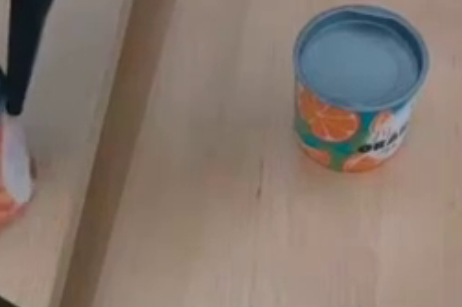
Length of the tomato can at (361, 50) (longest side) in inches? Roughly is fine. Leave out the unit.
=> 3
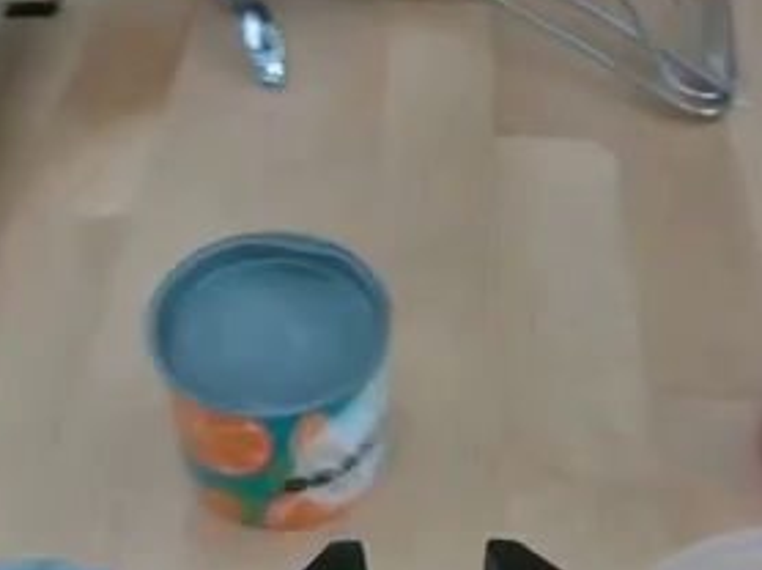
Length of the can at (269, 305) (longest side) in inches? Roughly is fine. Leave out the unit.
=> 3
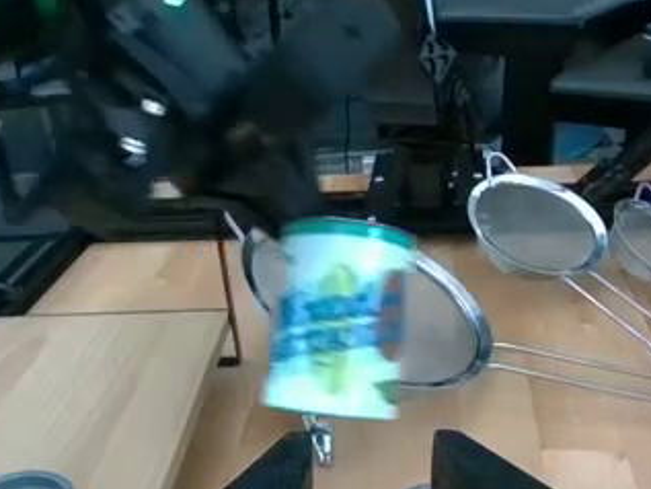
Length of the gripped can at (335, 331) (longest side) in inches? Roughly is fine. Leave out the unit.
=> 3
